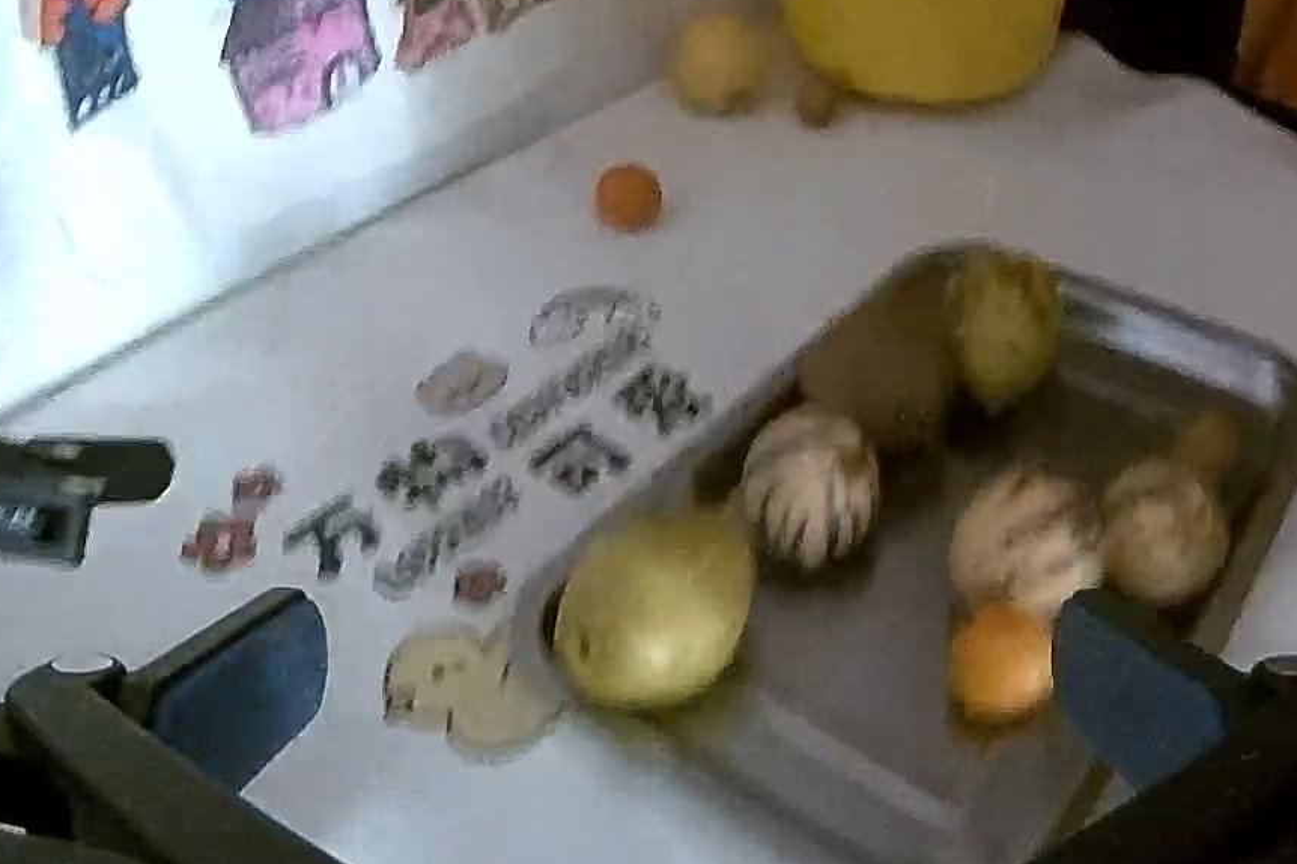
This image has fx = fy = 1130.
Query: Left or right: which way does the yellow fruit near x=655, y=605 travel to reach the small orange near x=996, y=646 in this shot?
Result: right
Query: In the wrist camera image, does the yellow bowl near x=921, y=41 need to be moved right or left to be at the yellow fruit near x=655, y=605?
Result: left
Query: Is the measured width of the yellow fruit near x=655, y=605 above 40 mm? Write 1 for yes and 0 for no.
Result: 1
Query: Tell me whether the yellow bowl near x=921, y=41 has to head closer to the camera or farther from the camera to reach the yellow fruit near x=655, y=605.
Result: closer
Query: Is the yellow bowl near x=921, y=41 at a larger or smaller distance from the camera than the small orange near x=996, y=646? Say farther or closer.
Result: farther
Query: What is the depth of the yellow bowl near x=921, y=41 relative to the metal tray near x=829, y=721, as seen from the camera: farther or closer?
Result: farther
